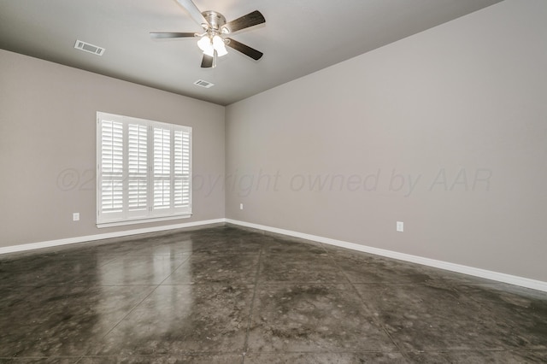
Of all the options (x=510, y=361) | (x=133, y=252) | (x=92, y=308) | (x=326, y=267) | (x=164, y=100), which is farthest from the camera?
(x=164, y=100)

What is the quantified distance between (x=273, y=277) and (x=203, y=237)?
2.15 metres

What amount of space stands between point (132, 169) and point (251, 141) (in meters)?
2.43

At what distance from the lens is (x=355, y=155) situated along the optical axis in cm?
338

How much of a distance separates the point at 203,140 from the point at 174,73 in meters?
1.67

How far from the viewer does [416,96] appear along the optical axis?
2826 mm

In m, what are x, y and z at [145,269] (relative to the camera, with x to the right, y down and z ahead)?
(-1.51, 1.04, 2.62)

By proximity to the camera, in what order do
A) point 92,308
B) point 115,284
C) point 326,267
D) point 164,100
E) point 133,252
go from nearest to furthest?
1. point 92,308
2. point 115,284
3. point 326,267
4. point 133,252
5. point 164,100

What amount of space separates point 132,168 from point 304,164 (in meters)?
3.24

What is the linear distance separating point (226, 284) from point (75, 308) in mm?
1219

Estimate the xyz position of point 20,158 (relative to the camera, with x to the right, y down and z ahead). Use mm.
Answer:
(-3729, -347, 3270)

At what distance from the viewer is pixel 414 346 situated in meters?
1.41

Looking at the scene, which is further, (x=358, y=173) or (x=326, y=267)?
(x=358, y=173)

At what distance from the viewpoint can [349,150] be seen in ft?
11.3

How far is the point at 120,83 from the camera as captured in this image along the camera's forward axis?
13.6ft

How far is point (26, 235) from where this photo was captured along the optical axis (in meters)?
3.30

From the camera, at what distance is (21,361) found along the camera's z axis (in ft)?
4.18

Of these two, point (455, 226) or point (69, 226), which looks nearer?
point (455, 226)

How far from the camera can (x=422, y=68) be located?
9.10ft

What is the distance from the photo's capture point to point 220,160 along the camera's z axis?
5582mm

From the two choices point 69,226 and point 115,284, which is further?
point 69,226

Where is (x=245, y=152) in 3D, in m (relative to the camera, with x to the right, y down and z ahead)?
(-0.64, -0.68, 5.14)

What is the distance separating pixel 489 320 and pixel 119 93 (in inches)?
228
